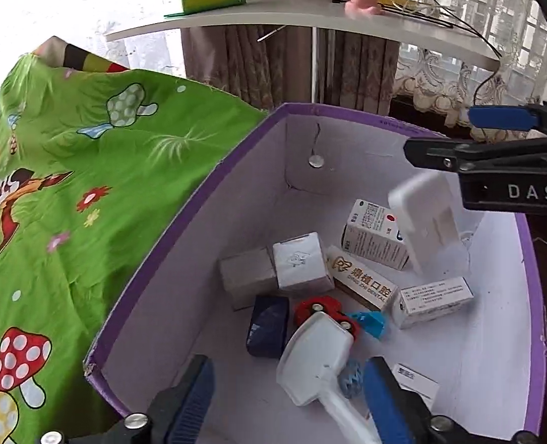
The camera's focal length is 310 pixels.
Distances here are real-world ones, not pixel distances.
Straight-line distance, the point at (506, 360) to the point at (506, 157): 14.8 cm.
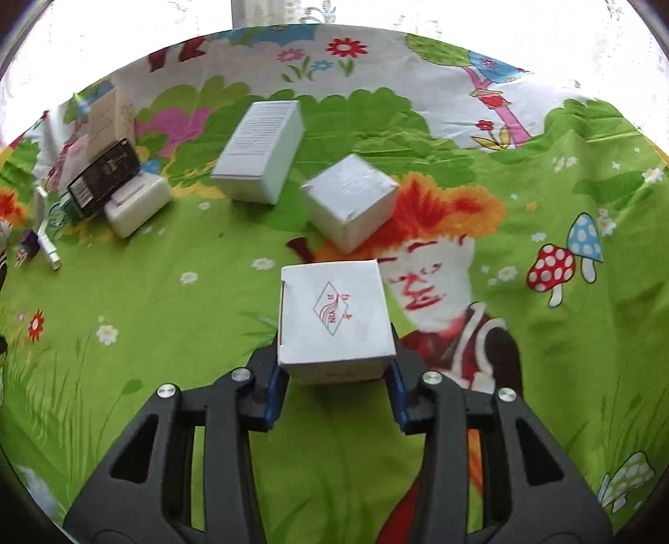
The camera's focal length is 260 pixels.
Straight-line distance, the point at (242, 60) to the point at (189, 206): 19.2 cm.
